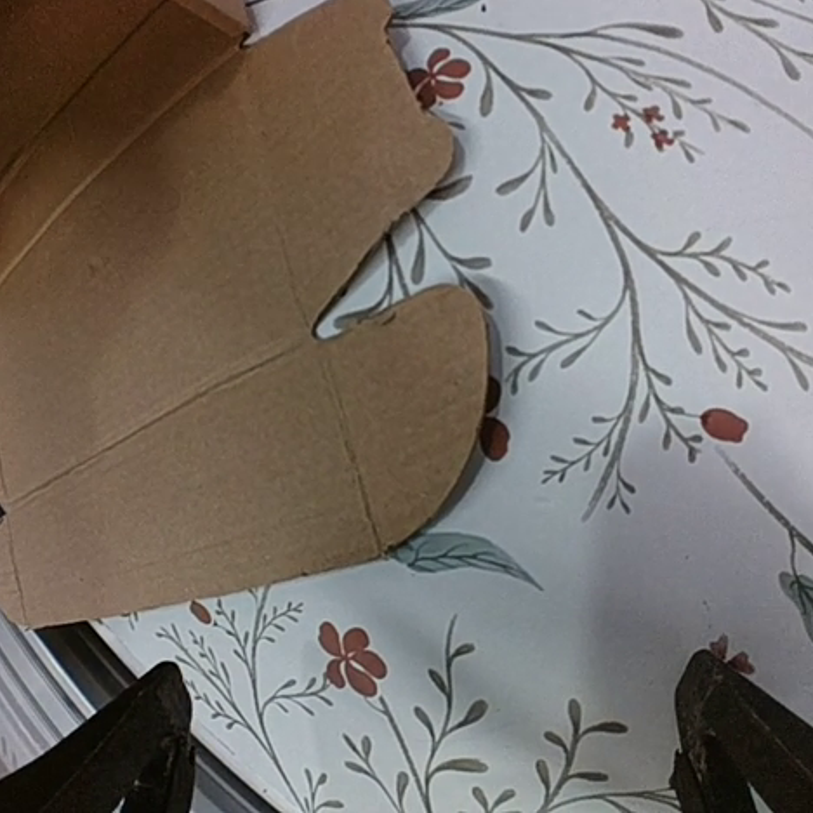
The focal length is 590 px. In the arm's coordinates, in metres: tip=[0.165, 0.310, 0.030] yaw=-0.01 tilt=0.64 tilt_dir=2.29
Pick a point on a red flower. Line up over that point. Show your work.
Red flower: pixel (356, 666)
Where the gripper would land: (479, 652)
Offset right in the picture ≈ -0.030 m
Offset up in the picture ≈ -0.009 m
Picture right, in the arm's axes = (cos(yaw), sin(yaw)) = (cos(-0.01), sin(-0.01)) = (1.000, -0.010)
Picture up, in the arm's axes = (-sin(yaw), cos(yaw)) = (0.010, 1.000)
Move = offset right × picture right + offset up × picture up = -0.030 × (1.000, -0.010) + (-0.009) × (0.010, 1.000) = (-0.030, -0.009) m
Target = tip + move = (0.165, 0.310) + (-0.030, -0.009) = (0.135, 0.301) m
Length of the move = √((-0.030)² + (-0.009)²) = 0.031 m
Already lined up (within 0.02 m)? 0.031 ≥ 0.02, so no
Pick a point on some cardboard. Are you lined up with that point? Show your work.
Cardboard: pixel (143, 396)
Where the gripper would land: (479, 652)
Offset right in the picture ≈ -0.098 m
Offset up in the picture ≈ 0.055 m
Picture right, in the arm's axes = (cos(yaw), sin(yaw)) = (cos(-0.01), sin(-0.01)) = (1.000, -0.010)
Picture up, in the arm's axes = (-sin(yaw), cos(yaw)) = (0.010, 1.000)
Move = offset right × picture right + offset up × picture up = -0.098 × (1.000, -0.010) + 0.055 × (0.010, 1.000) = (-0.097, 0.056) m
Target = tip + move = (0.165, 0.310) + (-0.097, 0.056) = (0.068, 0.366) m
Length of the move = √((-0.097)² + 0.056²) = 0.112 m
Lined up (within 0.02 m)? 0.112 ≥ 0.02, so no
